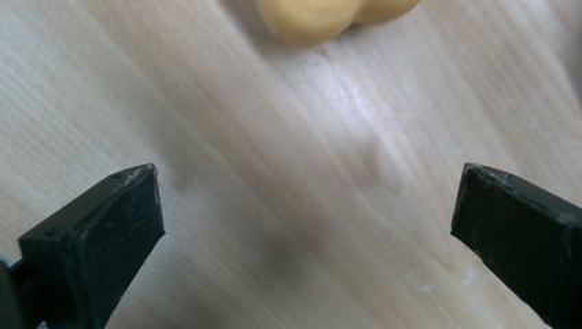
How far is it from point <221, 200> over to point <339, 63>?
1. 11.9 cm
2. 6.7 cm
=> 2
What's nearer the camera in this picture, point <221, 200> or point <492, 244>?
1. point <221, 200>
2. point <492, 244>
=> 2
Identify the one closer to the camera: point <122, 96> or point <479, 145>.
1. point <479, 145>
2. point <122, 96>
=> 2
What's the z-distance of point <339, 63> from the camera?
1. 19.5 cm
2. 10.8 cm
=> 2
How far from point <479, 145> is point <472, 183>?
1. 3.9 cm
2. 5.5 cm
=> 2
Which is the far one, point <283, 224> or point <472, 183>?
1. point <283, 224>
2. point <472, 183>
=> 1
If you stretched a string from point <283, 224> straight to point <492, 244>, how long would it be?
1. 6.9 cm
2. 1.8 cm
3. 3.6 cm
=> 1
